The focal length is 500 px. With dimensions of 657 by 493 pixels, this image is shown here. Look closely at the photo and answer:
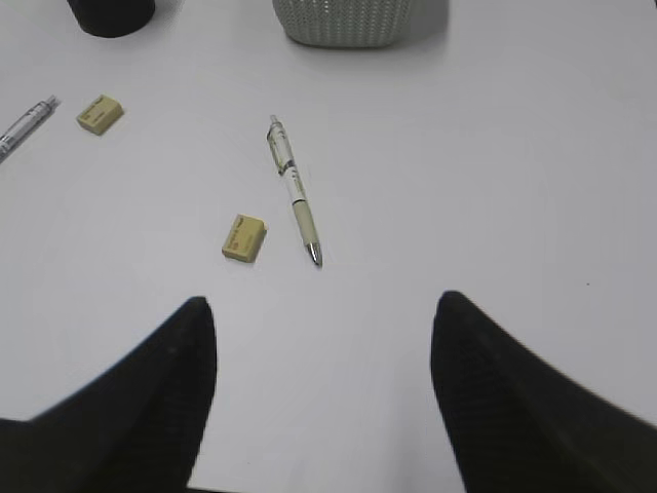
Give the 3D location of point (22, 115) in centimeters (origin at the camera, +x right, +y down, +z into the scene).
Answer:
(-26.9, -9.8, 44.4)

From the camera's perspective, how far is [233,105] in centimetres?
44.9

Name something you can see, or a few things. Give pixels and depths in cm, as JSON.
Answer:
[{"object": "eraser", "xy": [244, 236], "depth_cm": 37.0}, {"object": "pen", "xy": [295, 191], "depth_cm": 39.5}]

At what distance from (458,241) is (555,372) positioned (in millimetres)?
300

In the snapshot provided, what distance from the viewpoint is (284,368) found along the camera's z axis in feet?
1.094

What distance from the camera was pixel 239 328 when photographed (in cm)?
34.7

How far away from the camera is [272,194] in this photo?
402mm

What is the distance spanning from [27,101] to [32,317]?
0.211 meters

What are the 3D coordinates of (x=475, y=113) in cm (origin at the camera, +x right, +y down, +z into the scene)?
(12.8, -10.1, 44.5)

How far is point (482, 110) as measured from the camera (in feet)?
1.464

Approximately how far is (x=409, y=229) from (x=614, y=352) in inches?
6.30

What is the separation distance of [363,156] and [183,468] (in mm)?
344

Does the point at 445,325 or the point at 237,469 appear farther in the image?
the point at 237,469

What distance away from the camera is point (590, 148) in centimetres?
42.5

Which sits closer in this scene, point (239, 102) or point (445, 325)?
point (445, 325)

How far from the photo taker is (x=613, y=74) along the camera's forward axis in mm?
467

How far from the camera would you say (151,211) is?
395mm

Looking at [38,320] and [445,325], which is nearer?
[445,325]
